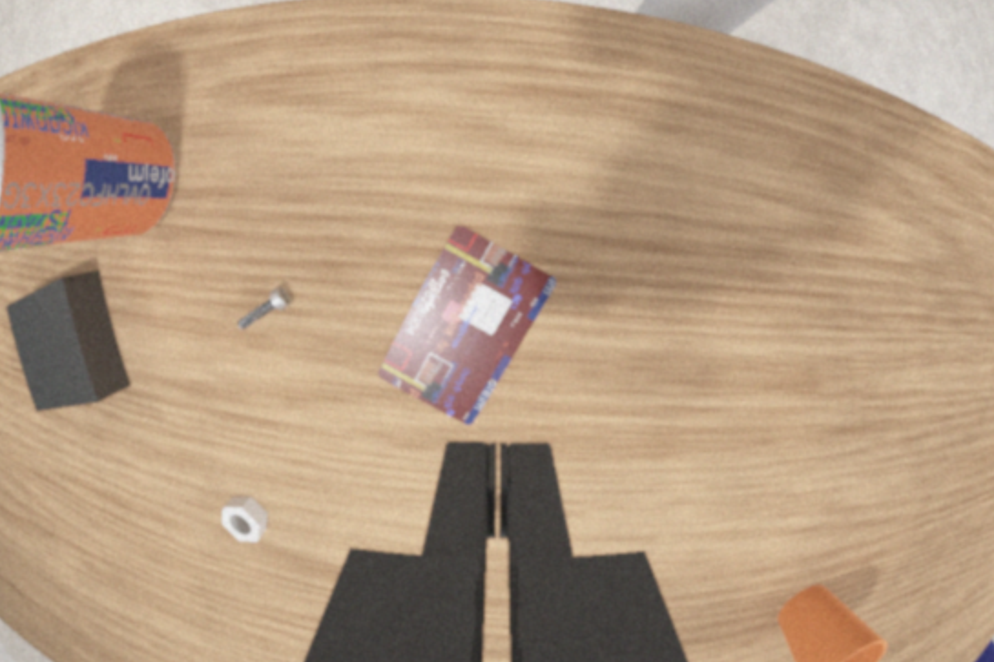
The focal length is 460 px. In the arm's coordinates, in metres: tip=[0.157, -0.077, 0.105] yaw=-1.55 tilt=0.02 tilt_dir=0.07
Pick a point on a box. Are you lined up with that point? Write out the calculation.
Box: at (68, 343)
Where the gripper would land: (499, 347)
Gap right in the picture ≈ -0.256 m
Gap up in the picture ≈ -0.001 m
Picture right, in the arm's axes = (cos(yaw), sin(yaw)) = (cos(-1.55), sin(-1.55)) = (0.021, -1.000)
Picture up, in the arm's axes = (-sin(yaw), cos(yaw)) = (1.000, 0.021)
Move = gap right * picture right + gap up * picture up = -0.256 * (0.021, -1.000) + (-0.001) * (1.000, 0.021) = (-0.006, 0.256) m
New position = tip + move = (0.157, -0.077) + (-0.006, 0.256) = (0.151, 0.179) m
Length of the move = sqrt((-0.006)^2 + 0.256^2) = 0.256 m
Lined up (within 0.02 m)? 0.256 >= 0.02, so no
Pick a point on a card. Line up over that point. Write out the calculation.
Card: at (465, 325)
Where the gripper would land: (499, 347)
Gap right in the picture ≈ -0.017 m
Gap up in the picture ≈ 0.010 m
Picture right, in the arm's axes = (cos(yaw), sin(yaw)) = (cos(-1.55), sin(-1.55)) = (0.021, -1.000)
Picture up, in the arm's axes = (-sin(yaw), cos(yaw)) = (1.000, 0.021)
Move = gap right * picture right + gap up * picture up = -0.017 * (0.021, -1.000) + 0.010 * (1.000, 0.021) = (0.010, 0.017) m
New position = tip + move = (0.157, -0.077) + (0.010, 0.017) = (0.167, -0.060) m
Length of the move = sqrt(0.010^2 + 0.017^2) = 0.01972 m
Lined up to begin with (within 0.02 m)? 0.01972 < 0.02, so yes
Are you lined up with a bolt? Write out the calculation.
Bolt: at (267, 307)
Where the gripper would land: (499, 347)
Gap right in the picture ≈ -0.116 m
Gap up in the picture ≈ 0.019 m
Picture right, in the arm's axes = (cos(yaw), sin(yaw)) = (cos(-1.55), sin(-1.55)) = (0.021, -1.000)
Picture up, in the arm's axes = (-sin(yaw), cos(yaw)) = (1.000, 0.021)
Move = gap right * picture right + gap up * picture up = -0.116 * (0.021, -1.000) + 0.019 * (1.000, 0.021) = (0.017, 0.116) m
New position = tip + move = (0.157, -0.077) + (0.017, 0.116) = (0.174, 0.039) m
Length of the move = sqrt(0.017^2 + 0.116^2) = 0.117 m
Lined up (within 0.02 m)? 0.117 >= 0.02, so no
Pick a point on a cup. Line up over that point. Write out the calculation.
Cup: at (828, 642)
Where the gripper would land: (499, 347)
Gap right in the picture ≈ 0.228 m
Gap up in the picture ≈ -0.208 m
Picture right, in the arm's axes = (cos(yaw), sin(yaw)) = (cos(-1.55), sin(-1.55)) = (0.021, -1.000)
Picture up, in the arm's axes = (-sin(yaw), cos(yaw)) = (1.000, 0.021)
Move = gap right * picture right + gap up * picture up = 0.228 * (0.021, -1.000) + (-0.208) * (1.000, 0.021) = (-0.203, -0.232) m
New position = tip + move = (0.157, -0.077) + (-0.203, -0.232) = (-0.046, -0.309) m
Length of the move = sqrt((-0.203)^2 + (-0.232)^2) = 0.308 m
Lined up to begin with (within 0.02 m)? 0.308 >= 0.02, so no
